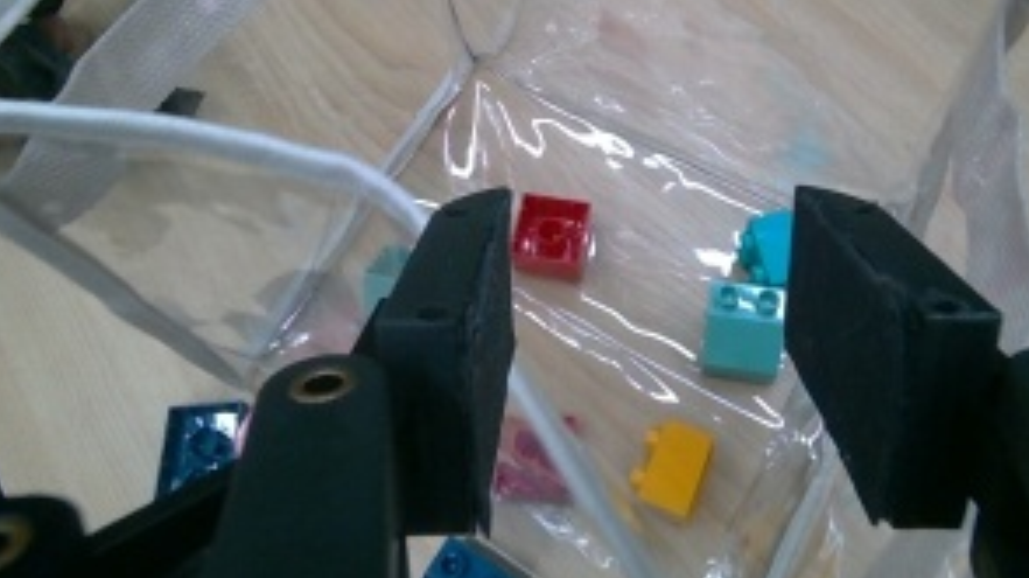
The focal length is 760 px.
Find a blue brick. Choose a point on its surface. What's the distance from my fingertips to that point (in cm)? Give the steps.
Where the fingertips would meet: pixel (646, 251), depth ≈ 11.2 cm
Blue brick: pixel (740, 338), depth ≈ 31.1 cm
Forward = object depth − fingertip depth = 31.1 − 11.2 = 19.9 cm
Right of the fingertips ≈ 5.4 cm
Down from the fingertips ≈ 5.0 cm
Straight-line distance = √(forward² + right² + down²) = √(19.9² + 5.4² + 5.0²) = 21.2 cm
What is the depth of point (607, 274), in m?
0.351
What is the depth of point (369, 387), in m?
0.067
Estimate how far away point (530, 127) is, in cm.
38.9
